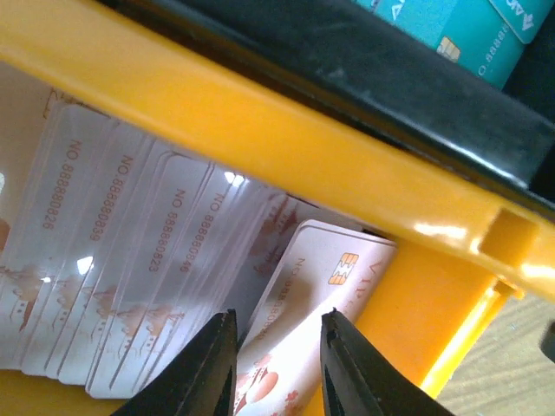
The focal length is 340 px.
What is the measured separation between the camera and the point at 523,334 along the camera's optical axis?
0.491 feet

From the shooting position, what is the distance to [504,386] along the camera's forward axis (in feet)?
0.513

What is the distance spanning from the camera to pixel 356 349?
0.227 ft

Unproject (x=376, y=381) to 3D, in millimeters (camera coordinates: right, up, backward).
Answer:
(17, -29, -57)

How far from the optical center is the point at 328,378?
0.288ft

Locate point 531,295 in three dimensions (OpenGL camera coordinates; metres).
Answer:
(0.110, -0.036, -0.145)

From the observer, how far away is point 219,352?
7.3 cm

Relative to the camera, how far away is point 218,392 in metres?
0.075

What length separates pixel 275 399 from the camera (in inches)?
4.50

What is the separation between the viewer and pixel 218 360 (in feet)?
0.238

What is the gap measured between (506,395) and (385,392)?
149mm

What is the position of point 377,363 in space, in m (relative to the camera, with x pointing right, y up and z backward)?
(0.019, -0.028, -0.063)

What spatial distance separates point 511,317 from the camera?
147mm
